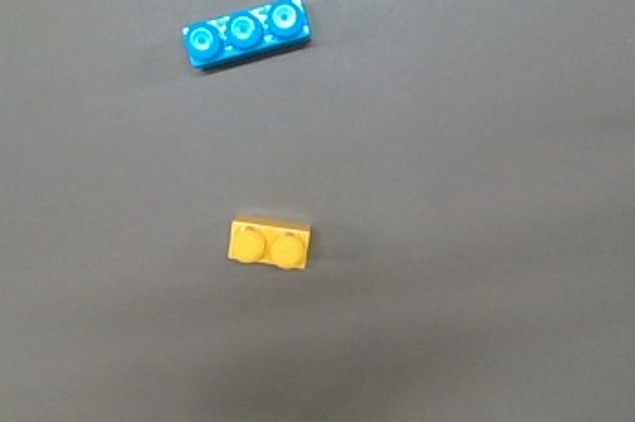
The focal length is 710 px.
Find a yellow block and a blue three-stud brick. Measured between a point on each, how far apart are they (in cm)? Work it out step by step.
Yellow block: pixel (278, 243), depth ≈ 55.9 cm
Blue three-stud brick: pixel (267, 28), depth ≈ 53.4 cm
Gap across the image ≈ 16.2 cm
Depth gap = 55.9 − 53.4 = 2.5 cm
Total distance = √(gap across the image² + depth gap²) = √(16.2² + 2.5²) = 16.4 cm
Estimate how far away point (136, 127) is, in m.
0.590
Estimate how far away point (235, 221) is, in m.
0.599
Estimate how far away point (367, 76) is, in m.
0.578
